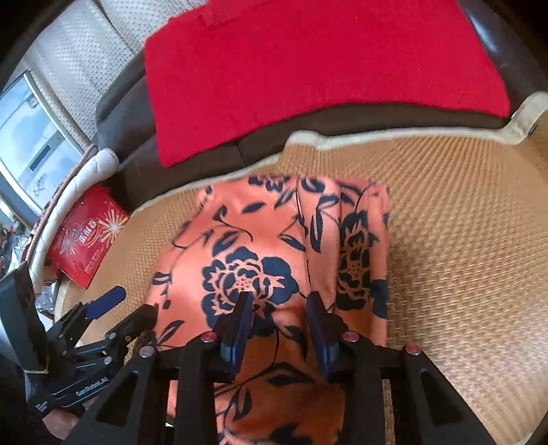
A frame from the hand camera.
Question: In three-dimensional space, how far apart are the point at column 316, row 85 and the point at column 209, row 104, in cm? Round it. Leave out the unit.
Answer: 24

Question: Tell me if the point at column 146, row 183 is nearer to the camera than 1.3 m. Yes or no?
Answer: yes

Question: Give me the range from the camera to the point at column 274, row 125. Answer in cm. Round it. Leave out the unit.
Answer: 39

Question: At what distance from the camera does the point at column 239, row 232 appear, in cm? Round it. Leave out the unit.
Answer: 16

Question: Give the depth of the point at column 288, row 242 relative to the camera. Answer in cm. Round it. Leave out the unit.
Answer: 15

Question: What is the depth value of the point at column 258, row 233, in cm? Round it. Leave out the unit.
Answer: 16

